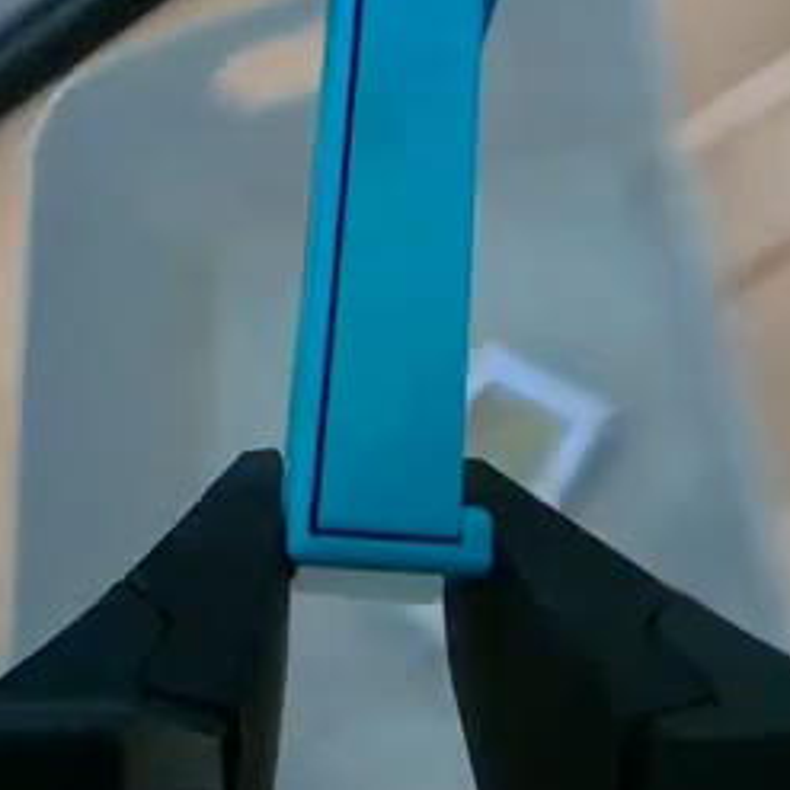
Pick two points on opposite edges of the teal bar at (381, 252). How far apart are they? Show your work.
Physical span ≈ 1.4 cm
Edges: (305, 250), (471, 256)
Apparent span = sqrt((471 - 305)^2 + (256 - 250)^2) = 166 px
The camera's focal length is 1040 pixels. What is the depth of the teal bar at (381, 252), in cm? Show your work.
Depth = focal length * physical span / apparent span = 1040 * 1.4 / 166 = 8.8 cm
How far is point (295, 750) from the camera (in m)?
0.244
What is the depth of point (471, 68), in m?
0.093
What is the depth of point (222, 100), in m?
0.250
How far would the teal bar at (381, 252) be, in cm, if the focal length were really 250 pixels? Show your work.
Depth = focal length * physical span / apparent span = 250 * 1.4 / 166 = 2.1 cm
